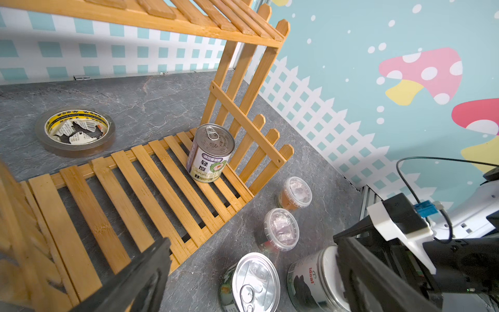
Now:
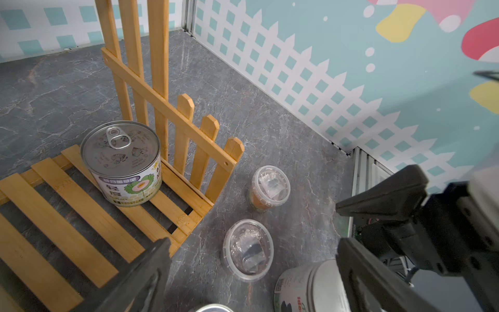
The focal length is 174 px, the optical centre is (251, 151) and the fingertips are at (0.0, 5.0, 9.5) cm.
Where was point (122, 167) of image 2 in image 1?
[215, 151]
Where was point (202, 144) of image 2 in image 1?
[264, 146]
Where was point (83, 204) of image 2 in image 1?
[175, 172]
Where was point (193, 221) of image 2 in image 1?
[241, 203]
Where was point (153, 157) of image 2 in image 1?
[231, 149]
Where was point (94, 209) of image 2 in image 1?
[181, 177]
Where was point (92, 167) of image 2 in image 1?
[199, 146]
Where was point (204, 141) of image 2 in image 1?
[266, 144]
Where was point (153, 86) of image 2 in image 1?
[239, 106]
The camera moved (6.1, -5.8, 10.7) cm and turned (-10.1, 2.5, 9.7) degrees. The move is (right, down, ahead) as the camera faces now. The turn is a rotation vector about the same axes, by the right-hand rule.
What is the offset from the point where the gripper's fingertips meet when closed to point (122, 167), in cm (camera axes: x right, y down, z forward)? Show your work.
Same point in image 1: (215, 151)
Lens distortion: small
Without the rotation = (215, 151) rotated by (10.1, -2.5, -9.7) degrees = (204, 127)
Disparity in x = 204 - 122 = 82 px
Pixels from centre = 204 - 251 = -47 px
Depth = (focal length * move right - pixels from centre * move ahead) / disparity = (174 * 6.1 - (-47) * 10.7) / 82 = (1061.4 - (-502.9)) / 82 = 1564.3 / 82 = 19.1 cm
Right of the camera = (x - centre x) * depth / focal length = (122 - 251) * 19.1 / 174 = -14.2 cm
Down from the camera = (y - centre y) * depth / focal length = (167 - 151) * 19.1 / 174 = 1.8 cm
Offset = (right, down, depth) - fingertips = (-14.2, 1.8, 19.1) - (0.0, 5.0, 9.5) = (-14.2, -3.2, 9.6) cm
Would the fingertips close on that exact spot? no
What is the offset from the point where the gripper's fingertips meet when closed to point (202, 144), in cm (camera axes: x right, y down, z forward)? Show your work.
Same point in image 1: (264, 146)
Lens distortion: small
Without the rotation = (264, 146) rotated by (10.1, -2.5, -9.7) degrees = (253, 113)
Disparity in x = 253 - 202 = 51 px
Pixels from centre = 253 - 251 = 2 px
Depth = (focal length * move right - pixels from centre * move ahead) / disparity = (174 * 6.1 - 2 * 10.7) / 51 = (1061.4 - 21.4) / 51 = 1040 / 51 = 20.4 cm
Right of the camera = (x - centre x) * depth / focal length = (202 - 251) * 20.4 / 174 = -5.7 cm
Down from the camera = (y - centre y) * depth / focal length = (144 - 151) * 20.4 / 174 = -0.8 cm
Offset = (right, down, depth) - fingertips = (-5.7, -0.8, 20.4) - (0.0, 5.0, 9.5) = (-5.7, -5.8, 10.9) cm
Would the fingertips close on that exact spot? no
